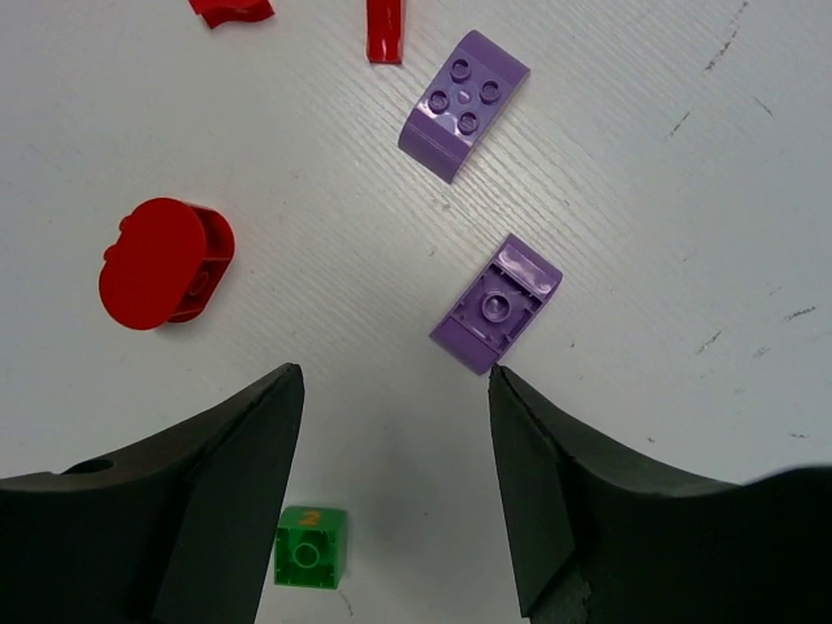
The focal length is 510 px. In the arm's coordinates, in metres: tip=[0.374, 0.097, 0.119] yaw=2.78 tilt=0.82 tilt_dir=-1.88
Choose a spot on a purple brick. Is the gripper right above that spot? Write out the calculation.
Purple brick: pixel (481, 77)
Going straight down, the gripper lands at: (416, 339)
Offset right in the picture ≈ 0.030 m
Offset up in the picture ≈ 0.117 m
Picture right, in the arm's axes = (cos(yaw), sin(yaw)) = (cos(2.78), sin(2.78)) = (-0.935, 0.354)
Picture up, in the arm's axes = (-sin(yaw), cos(yaw)) = (-0.354, -0.935)
Move = offset right · picture right + offset up · picture up = 0.030 · (-0.935, 0.354) + 0.117 · (-0.354, -0.935) = (-0.069, -0.099) m
New position = tip + move = (0.374, 0.097) + (-0.069, -0.099) = (0.305, -0.002) m
Distance to move = √((-0.069)² + (-0.099)²) = 0.121 m
Lined up (within 0.02 m)? 0.121 ≥ 0.02, so no
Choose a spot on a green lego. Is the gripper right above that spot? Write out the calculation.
Green lego: pixel (310, 540)
Going straight down, the gripper lands at: (416, 339)
Offset right in the picture ≈ -0.050 m
Offset up in the picture ≈ -0.097 m
Picture right, in the arm's axes = (cos(yaw), sin(yaw)) = (cos(2.78), sin(2.78)) = (-0.935, 0.354)
Picture up, in the arm's axes = (-sin(yaw), cos(yaw)) = (-0.354, -0.935)
Move = offset right · picture right + offset up · picture up = -0.050 · (-0.935, 0.354) + (-0.097) · (-0.354, -0.935) = (0.081, 0.073) m
New position = tip + move = (0.374, 0.097) + (0.081, 0.073) = (0.455, 0.170) m
Distance to move = √(0.081² + 0.073²) = 0.109 m
Lined up (within 0.02 m)? 0.109 ≥ 0.02, so no
